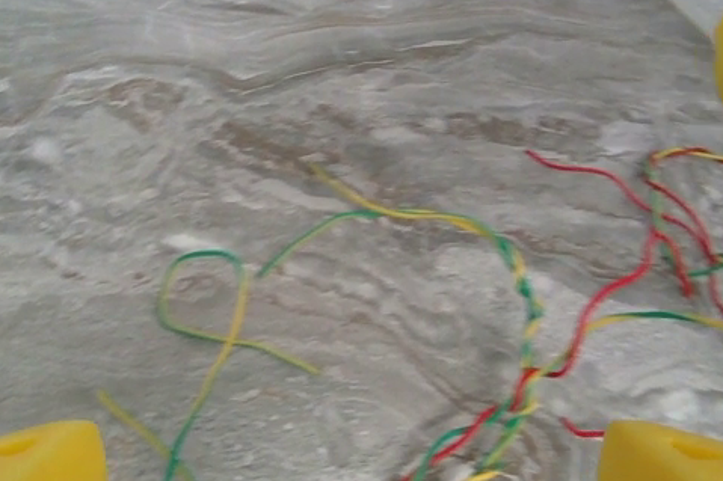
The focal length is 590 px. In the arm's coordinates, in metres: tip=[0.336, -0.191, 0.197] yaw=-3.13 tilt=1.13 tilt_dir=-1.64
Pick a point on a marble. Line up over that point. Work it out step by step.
Marble: pixel (58, 139)
Spot straight below the gripper: below the picture
Gap right in the picture ≈ -0.149 m
Gap up in the picture ≈ 0.231 m
Picture right, in the arm's axes = (cos(yaw), sin(yaw)) = (cos(-3.13), sin(-3.13)) = (-1.000, -0.012)
Picture up, in the arm's axes = (-sin(yaw), cos(yaw)) = (0.012, -1.000)
Move = gap right × picture right + gap up × picture up = -0.149 × (-1.000, -0.012) + 0.231 × (0.012, -1.000) = (0.152, -0.229) m
New position = tip + move = (0.336, -0.191) + (0.152, -0.229) = (0.488, -0.420) m
Distance to move = √(0.152² + (-0.229)²) = 0.275 m
Lined up before the move (within 0.02 m)? 0.275 ≥ 0.02, so no
